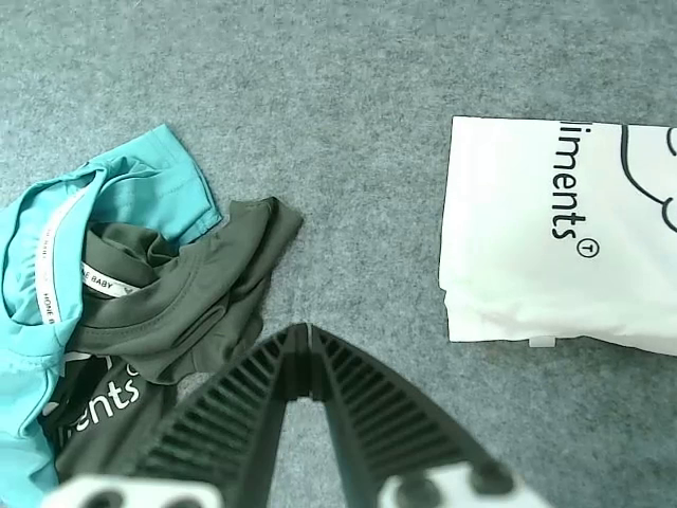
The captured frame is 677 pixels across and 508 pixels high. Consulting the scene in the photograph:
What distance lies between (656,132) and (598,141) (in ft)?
0.110

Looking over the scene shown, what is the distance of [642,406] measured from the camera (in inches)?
10.43

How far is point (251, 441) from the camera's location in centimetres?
8.9

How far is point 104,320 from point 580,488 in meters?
0.285

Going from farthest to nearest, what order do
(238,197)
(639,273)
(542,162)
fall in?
(238,197) → (542,162) → (639,273)

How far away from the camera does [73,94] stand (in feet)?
1.304

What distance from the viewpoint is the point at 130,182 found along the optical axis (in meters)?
0.322

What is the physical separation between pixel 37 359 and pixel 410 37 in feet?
1.040

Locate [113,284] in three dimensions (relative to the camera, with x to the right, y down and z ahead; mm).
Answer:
(-133, 17, 285)

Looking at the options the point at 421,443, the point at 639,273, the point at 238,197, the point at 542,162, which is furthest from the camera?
the point at 238,197

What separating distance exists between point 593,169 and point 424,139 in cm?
10.6

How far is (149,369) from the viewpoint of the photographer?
11.34 inches

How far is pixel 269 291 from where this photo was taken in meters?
0.321

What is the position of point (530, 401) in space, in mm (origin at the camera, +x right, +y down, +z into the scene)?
(112, 84, 277)

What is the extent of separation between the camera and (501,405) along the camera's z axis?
27.9 cm

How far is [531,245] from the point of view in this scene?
29.3 cm

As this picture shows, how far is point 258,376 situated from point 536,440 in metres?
0.223

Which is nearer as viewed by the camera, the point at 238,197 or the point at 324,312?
the point at 324,312

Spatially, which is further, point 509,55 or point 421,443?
point 509,55

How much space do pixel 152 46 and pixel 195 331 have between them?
0.812 ft

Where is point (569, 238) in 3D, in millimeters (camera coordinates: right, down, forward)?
(140, -10, 288)

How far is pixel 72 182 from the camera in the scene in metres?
0.331

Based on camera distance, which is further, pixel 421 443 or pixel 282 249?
pixel 282 249
